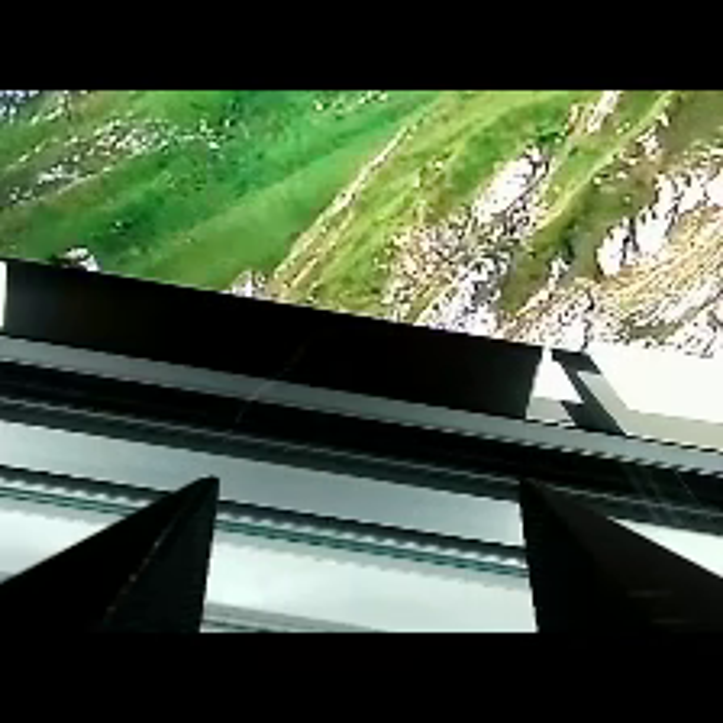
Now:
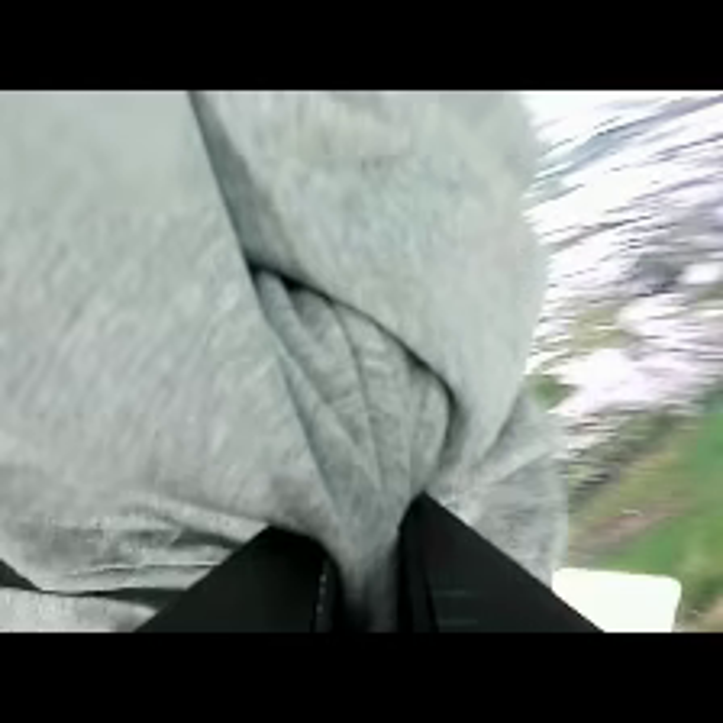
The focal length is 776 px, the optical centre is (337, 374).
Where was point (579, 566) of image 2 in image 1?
out of view
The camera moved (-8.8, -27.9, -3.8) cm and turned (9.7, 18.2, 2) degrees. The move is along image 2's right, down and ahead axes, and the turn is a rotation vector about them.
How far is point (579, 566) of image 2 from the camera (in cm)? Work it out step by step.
In image 1: out of view, so can't triangulate
Depth ≈ 33.8 cm
